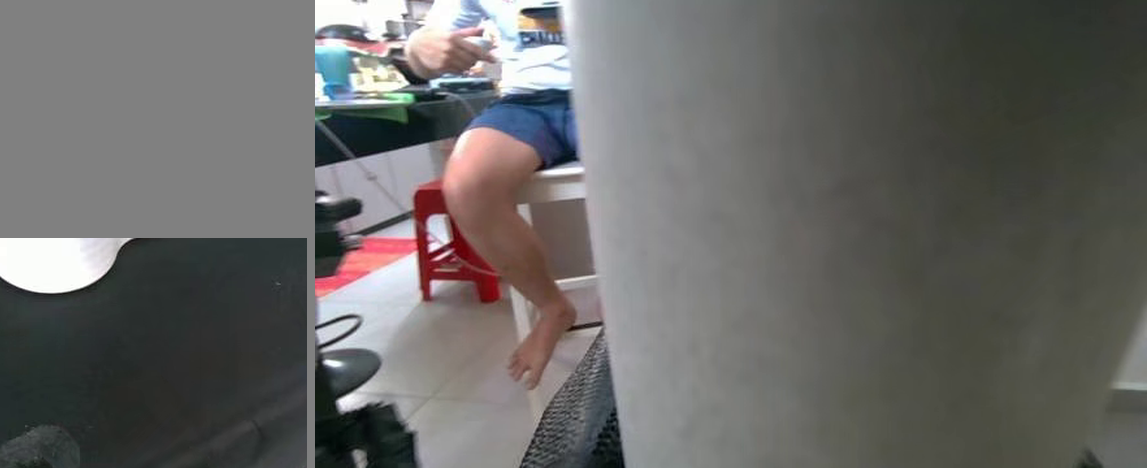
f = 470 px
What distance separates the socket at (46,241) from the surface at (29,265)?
Close to 1.7 cm.
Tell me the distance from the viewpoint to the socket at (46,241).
About 21.3 cm.
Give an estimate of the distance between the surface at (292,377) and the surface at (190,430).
Straight line: 6.3 cm.
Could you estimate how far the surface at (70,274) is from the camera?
Looks like 23.1 cm.
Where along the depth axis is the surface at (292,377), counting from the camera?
22.9 cm.
